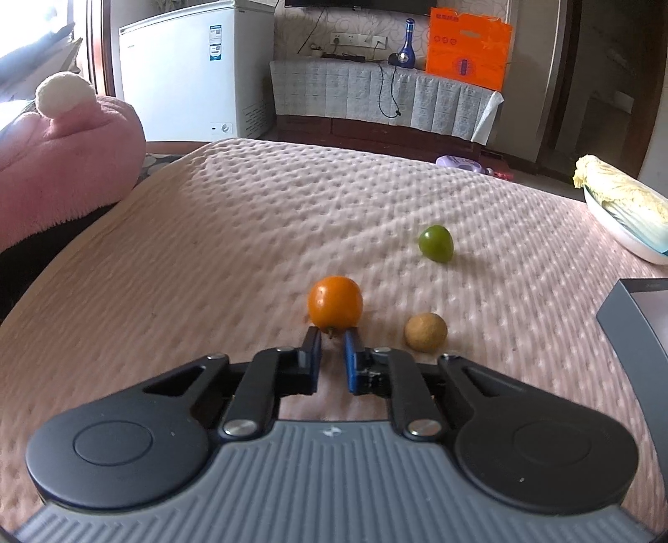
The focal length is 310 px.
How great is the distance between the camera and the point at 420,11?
52.03 inches

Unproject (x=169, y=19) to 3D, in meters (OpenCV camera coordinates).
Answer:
(-0.853, -1.262, 1.077)

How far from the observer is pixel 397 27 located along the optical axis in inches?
57.56

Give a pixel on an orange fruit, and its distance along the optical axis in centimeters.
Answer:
(335,302), 16.5 centimeters

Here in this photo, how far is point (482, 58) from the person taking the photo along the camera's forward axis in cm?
115.5

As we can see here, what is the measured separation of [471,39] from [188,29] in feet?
4.614

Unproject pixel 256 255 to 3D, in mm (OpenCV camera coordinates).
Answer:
(-57, -5, 226)

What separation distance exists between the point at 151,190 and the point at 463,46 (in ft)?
5.055

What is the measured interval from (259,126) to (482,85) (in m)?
1.289

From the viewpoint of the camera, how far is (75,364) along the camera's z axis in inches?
5.36

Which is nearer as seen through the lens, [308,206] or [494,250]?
[494,250]

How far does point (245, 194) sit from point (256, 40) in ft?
5.267

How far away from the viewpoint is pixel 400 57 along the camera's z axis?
1.478 m

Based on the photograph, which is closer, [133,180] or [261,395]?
[261,395]

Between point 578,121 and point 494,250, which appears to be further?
point 578,121

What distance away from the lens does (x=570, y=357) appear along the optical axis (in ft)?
0.538

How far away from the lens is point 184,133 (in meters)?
1.523

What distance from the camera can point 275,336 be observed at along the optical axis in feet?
0.573
